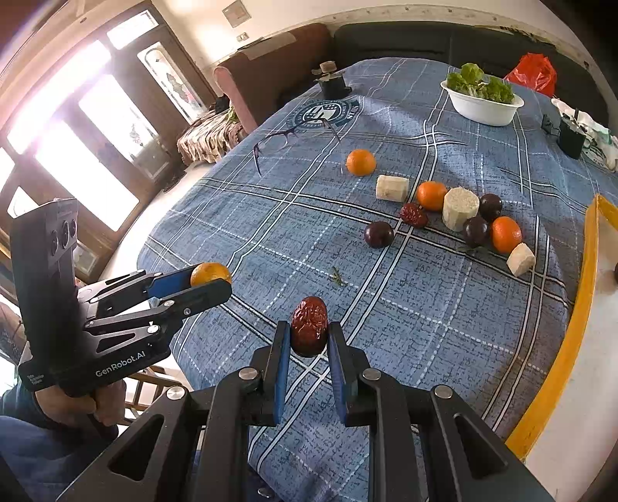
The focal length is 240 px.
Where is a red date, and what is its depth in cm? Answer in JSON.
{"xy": [309, 319], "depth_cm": 11.5}
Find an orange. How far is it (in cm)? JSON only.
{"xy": [361, 161], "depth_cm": 26.5}
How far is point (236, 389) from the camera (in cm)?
7.0
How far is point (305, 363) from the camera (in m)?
0.193
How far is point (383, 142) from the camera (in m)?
0.307
